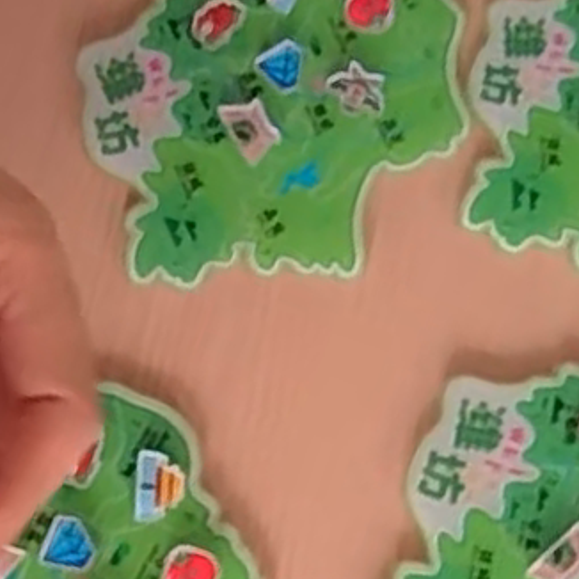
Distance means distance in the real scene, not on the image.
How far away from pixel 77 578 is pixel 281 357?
7.8 centimetres

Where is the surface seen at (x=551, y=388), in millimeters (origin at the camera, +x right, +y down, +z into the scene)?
(71, 27, 310)

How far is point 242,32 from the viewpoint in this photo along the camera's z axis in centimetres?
33.6

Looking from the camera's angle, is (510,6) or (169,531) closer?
(169,531)

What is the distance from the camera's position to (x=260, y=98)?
0.331 meters

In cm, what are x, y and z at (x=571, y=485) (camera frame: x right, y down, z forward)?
(7.4, 5.2, 30.3)

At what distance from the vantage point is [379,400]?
314mm

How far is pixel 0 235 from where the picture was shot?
0.783ft

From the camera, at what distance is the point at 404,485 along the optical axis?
1.006ft

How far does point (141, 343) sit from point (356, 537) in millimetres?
78

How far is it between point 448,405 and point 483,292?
0.110ft

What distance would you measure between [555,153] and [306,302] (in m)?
0.083

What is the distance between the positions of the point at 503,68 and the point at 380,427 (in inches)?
4.34

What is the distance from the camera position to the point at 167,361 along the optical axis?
31.7cm

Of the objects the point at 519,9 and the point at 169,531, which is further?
the point at 519,9

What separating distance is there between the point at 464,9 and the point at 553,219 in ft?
0.224

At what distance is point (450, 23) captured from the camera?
338 millimetres

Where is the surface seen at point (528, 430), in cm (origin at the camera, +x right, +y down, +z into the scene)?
(6.4, 3.8, 30.8)

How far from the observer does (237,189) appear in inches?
12.84

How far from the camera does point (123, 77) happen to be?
33.6 centimetres
